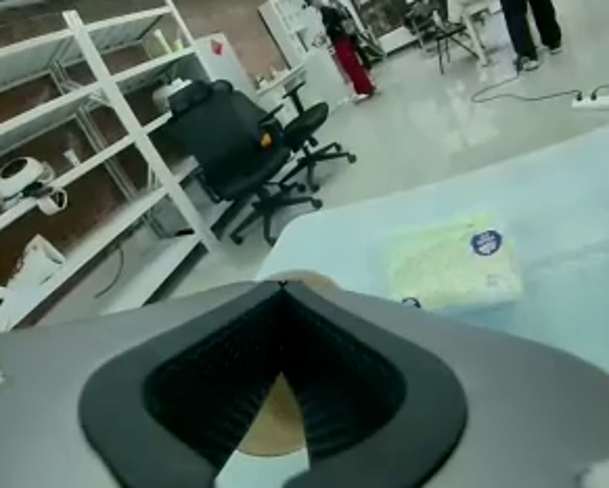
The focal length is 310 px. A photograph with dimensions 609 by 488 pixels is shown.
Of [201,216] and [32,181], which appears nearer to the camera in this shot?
[32,181]

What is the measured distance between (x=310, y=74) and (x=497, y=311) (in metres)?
4.385

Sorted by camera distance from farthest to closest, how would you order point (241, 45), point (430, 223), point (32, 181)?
point (241, 45) > point (32, 181) > point (430, 223)

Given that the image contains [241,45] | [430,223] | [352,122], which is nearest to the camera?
[430,223]

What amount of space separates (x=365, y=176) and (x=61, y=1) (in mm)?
2972

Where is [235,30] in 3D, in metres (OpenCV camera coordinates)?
(-0.942, -2.794, 3.474)

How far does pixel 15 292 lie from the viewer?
1380 mm

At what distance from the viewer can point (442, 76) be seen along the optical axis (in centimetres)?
269.0

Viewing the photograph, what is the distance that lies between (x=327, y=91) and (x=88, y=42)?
3.284m

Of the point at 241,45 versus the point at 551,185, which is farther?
the point at 241,45

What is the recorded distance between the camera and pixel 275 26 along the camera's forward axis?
157.24 inches

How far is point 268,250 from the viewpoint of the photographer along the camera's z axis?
1.973 meters

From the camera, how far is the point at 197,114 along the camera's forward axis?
1985 mm

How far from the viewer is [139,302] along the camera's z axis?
1.824m

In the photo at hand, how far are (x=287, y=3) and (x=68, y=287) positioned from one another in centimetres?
500.2

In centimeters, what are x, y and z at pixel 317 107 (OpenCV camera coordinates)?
(10.2, -99.8, 219.4)

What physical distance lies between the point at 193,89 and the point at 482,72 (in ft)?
7.981

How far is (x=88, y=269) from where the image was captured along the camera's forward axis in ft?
6.971

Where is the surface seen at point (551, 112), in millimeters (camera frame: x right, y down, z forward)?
(1380, -607, 1390)

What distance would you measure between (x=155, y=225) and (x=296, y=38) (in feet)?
11.858

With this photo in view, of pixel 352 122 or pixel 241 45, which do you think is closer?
pixel 352 122

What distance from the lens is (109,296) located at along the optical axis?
2.027 metres

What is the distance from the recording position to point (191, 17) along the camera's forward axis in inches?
114.05
